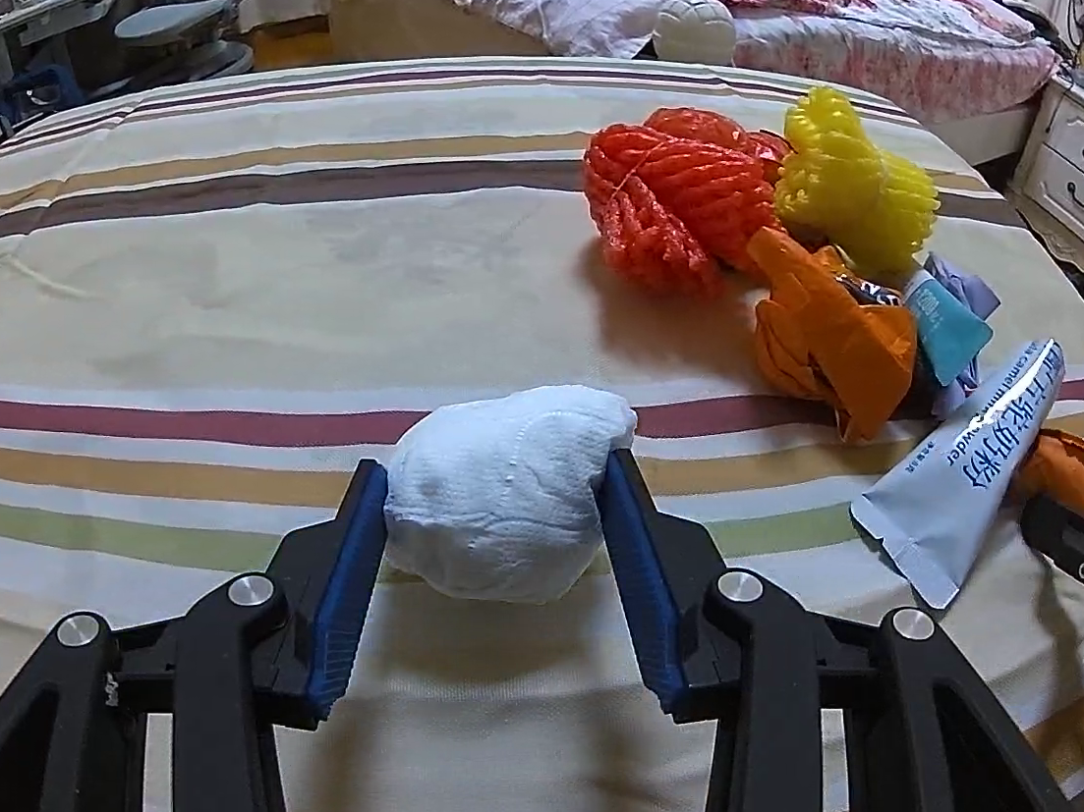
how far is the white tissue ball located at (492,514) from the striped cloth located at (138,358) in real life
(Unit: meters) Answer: 0.152 m
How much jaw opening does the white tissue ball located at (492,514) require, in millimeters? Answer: 40 mm
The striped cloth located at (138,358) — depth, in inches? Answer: 7.4 in
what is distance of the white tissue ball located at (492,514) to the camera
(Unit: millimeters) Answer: 109 mm
